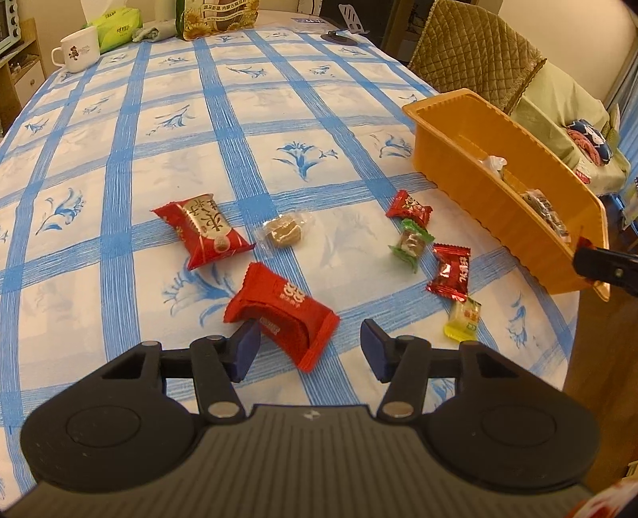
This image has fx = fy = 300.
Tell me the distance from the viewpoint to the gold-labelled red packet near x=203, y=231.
17.9 centimeters
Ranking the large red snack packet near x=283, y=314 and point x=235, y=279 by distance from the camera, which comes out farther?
Point x=235, y=279
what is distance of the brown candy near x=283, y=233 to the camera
20.9 centimeters
